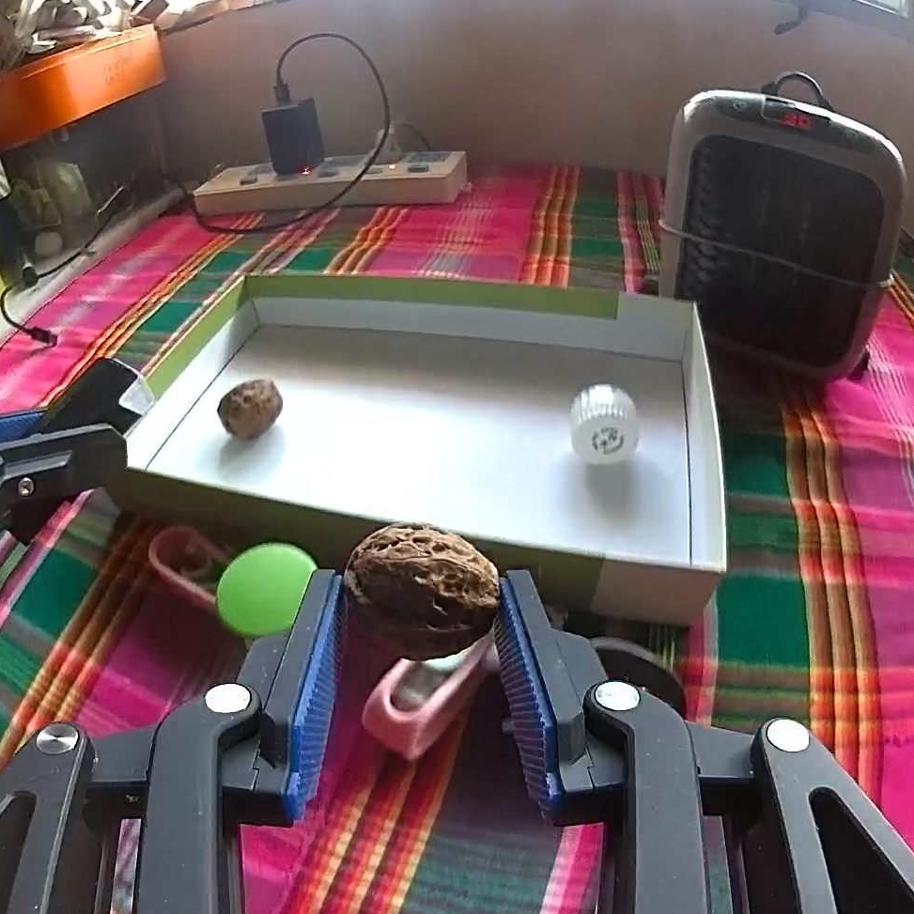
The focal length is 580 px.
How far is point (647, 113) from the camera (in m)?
0.440
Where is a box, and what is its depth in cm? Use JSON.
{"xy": [426, 395], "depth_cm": 26.8}
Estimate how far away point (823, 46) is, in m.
0.320
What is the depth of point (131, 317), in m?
0.372
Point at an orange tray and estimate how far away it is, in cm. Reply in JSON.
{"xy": [70, 85], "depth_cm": 40.7}
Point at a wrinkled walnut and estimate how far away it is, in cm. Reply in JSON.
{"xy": [254, 403], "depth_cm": 24.5}
